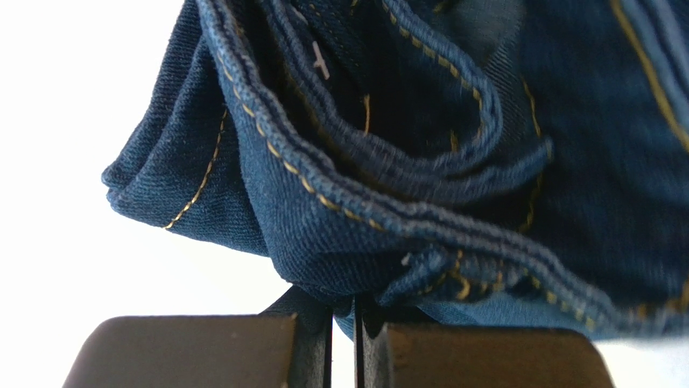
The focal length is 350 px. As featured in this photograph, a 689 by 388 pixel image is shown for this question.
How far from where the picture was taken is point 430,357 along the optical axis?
0.031 m

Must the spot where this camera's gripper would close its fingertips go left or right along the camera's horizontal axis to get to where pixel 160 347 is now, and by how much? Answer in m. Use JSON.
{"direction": "left", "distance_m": 0.016}

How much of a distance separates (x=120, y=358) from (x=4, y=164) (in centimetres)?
22.8

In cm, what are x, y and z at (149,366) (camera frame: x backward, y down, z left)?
(-3.0, 1.5, 1.8)

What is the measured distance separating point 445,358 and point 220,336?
0.021 m

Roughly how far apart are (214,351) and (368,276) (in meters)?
0.054

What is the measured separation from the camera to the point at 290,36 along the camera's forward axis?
88 mm

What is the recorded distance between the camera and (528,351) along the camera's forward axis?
32mm

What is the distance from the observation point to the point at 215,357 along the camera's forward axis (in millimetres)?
31

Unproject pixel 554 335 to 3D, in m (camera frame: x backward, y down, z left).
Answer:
(-0.033, 0.013, -0.019)

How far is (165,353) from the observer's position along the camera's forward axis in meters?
0.031

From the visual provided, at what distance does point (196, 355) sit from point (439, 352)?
0.022 m

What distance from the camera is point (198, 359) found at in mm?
31

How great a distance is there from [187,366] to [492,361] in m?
0.027

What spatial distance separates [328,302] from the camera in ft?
0.260

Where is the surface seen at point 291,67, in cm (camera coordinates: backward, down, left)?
(-8.7, -3.2, 1.4)

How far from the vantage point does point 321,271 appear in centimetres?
8.1

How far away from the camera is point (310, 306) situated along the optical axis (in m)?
0.078

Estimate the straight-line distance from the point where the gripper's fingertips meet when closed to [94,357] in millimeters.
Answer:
120

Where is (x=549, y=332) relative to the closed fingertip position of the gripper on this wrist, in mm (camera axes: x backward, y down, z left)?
(116, -6, -20)
